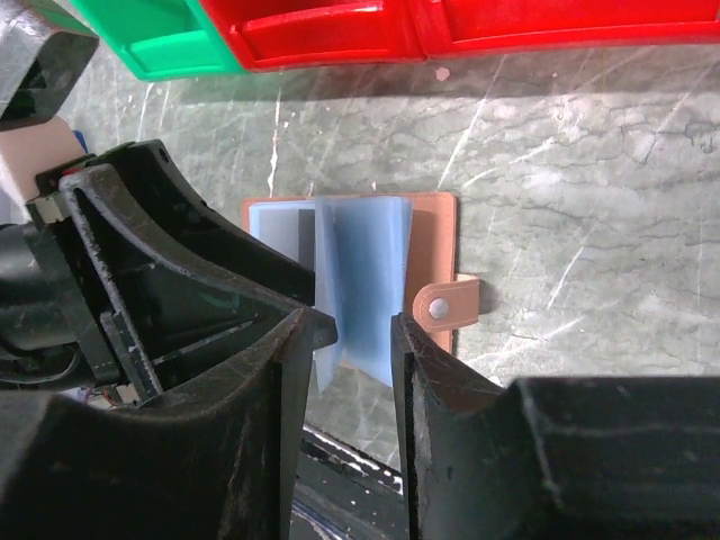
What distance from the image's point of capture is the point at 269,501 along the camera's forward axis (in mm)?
95

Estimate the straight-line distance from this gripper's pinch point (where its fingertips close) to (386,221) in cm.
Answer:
7.6

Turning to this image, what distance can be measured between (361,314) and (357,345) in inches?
0.72

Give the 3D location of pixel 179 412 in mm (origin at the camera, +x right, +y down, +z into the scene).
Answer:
(-29, 23, 68)

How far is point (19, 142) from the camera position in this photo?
0.504ft

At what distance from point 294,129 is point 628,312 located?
21.4cm

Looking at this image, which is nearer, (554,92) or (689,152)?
(689,152)

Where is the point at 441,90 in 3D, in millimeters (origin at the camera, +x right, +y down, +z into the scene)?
(37, -90, 224)

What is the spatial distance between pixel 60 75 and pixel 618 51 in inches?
8.43

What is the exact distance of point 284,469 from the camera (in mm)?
111

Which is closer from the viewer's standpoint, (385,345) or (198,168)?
(385,345)

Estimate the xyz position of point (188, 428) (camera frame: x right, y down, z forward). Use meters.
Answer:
(-0.022, 0.020, 0.055)

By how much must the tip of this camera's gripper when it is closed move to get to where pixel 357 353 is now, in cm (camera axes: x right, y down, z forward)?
(-0.3, 3.0, 8.8)

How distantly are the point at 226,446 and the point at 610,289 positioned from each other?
174 millimetres

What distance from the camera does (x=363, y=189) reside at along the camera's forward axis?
0.257m

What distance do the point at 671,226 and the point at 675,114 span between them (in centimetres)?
4.4

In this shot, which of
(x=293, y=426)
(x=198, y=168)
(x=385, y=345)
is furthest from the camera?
(x=198, y=168)

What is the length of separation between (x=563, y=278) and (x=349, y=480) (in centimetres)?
18.5

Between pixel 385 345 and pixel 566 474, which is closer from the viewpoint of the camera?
pixel 566 474

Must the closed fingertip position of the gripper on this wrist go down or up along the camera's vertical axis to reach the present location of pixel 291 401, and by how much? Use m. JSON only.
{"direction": "down", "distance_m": 0.021}

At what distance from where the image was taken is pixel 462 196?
22.3 cm

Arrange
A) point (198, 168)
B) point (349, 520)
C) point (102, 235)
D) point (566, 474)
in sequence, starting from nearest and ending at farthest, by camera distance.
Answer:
point (566, 474) < point (102, 235) < point (349, 520) < point (198, 168)

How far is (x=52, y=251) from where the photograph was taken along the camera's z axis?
159 mm

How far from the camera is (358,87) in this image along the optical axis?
25.3cm

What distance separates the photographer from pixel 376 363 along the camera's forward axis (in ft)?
0.755

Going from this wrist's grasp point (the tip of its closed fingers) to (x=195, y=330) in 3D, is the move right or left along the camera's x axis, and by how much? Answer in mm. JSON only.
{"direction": "left", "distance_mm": 68}

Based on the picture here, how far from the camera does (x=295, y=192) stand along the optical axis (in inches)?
11.34
